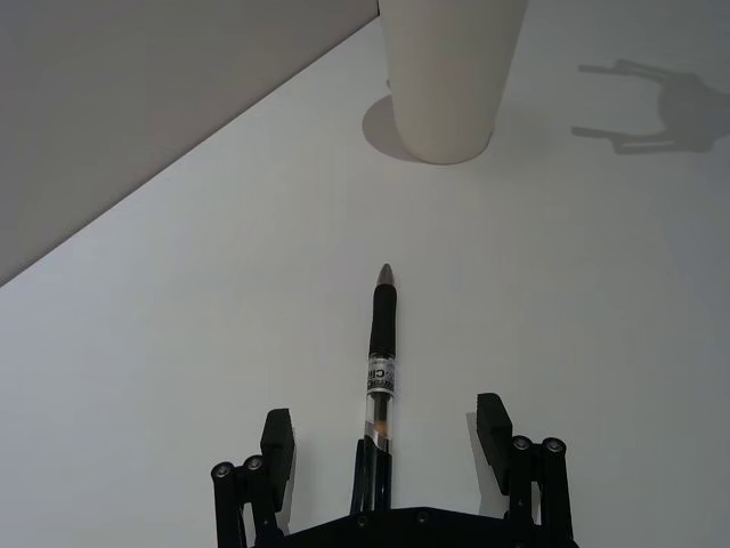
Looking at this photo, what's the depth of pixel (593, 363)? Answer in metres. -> approx. 0.197 m
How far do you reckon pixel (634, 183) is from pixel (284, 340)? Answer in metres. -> approx. 0.224 m
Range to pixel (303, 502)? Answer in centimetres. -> approx. 16.8 cm
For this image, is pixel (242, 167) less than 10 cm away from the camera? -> no
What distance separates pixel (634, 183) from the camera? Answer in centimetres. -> approx. 26.8 cm
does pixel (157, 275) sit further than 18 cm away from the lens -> yes
